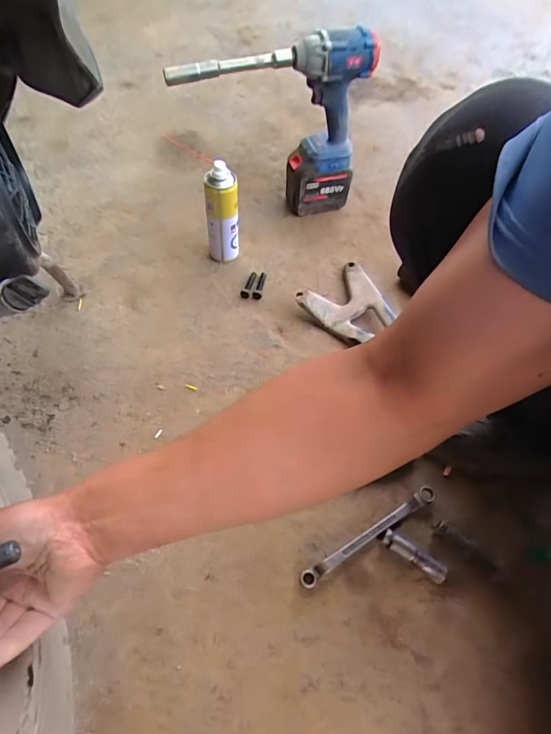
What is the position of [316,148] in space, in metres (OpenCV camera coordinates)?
(0.073, -0.395, 0.770)

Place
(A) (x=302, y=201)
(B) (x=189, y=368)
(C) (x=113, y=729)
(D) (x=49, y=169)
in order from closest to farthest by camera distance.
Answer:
1. (C) (x=113, y=729)
2. (B) (x=189, y=368)
3. (A) (x=302, y=201)
4. (D) (x=49, y=169)

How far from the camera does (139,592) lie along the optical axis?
18.69 inches

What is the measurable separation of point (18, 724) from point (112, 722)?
0.471 feet

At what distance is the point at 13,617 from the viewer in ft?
1.088

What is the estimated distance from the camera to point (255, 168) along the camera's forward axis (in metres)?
0.957

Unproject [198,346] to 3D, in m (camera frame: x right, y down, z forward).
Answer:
(-0.120, -0.033, 0.670)

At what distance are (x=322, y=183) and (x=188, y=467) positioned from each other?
2.206ft

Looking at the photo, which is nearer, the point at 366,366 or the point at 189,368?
the point at 366,366

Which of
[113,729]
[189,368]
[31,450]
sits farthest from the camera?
[189,368]

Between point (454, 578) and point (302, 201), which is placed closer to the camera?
point (454, 578)

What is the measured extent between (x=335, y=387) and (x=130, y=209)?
2.388 feet

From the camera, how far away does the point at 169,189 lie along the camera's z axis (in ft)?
3.021

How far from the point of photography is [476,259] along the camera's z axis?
23.0cm

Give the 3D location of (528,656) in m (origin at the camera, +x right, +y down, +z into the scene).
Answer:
(0.272, 0.311, 0.457)

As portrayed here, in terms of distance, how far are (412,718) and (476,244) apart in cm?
45.9

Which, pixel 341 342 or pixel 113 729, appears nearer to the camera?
pixel 113 729

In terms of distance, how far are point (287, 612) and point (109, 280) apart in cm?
58.6

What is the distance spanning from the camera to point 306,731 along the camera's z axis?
1.359ft

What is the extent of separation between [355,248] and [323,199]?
0.411ft

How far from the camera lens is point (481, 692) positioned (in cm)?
43.7

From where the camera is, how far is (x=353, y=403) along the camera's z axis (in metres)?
0.288

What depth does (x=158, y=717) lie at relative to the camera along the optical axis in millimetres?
418
